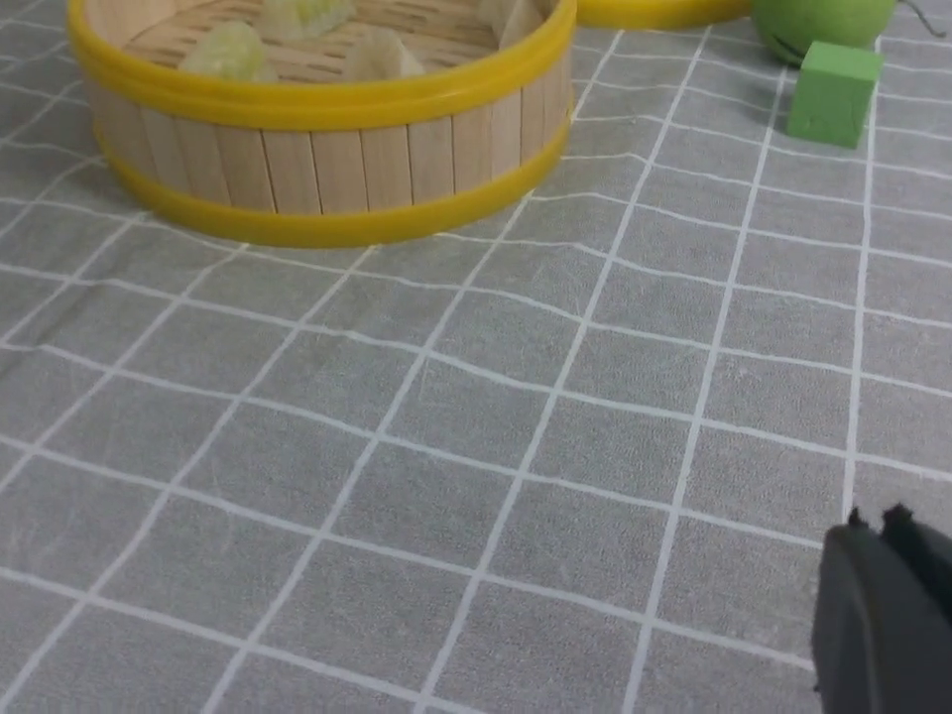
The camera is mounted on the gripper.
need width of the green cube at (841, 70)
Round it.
3 cm

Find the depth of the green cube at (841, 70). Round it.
42 cm

